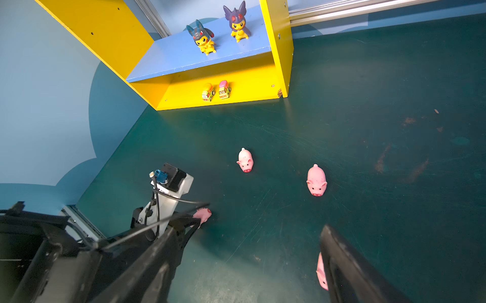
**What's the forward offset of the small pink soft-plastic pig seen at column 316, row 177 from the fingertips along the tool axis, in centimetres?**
18.6

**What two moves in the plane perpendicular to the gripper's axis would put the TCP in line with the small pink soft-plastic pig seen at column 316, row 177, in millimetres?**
right 130 / down 102

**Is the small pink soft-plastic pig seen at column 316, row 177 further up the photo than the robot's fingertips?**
yes

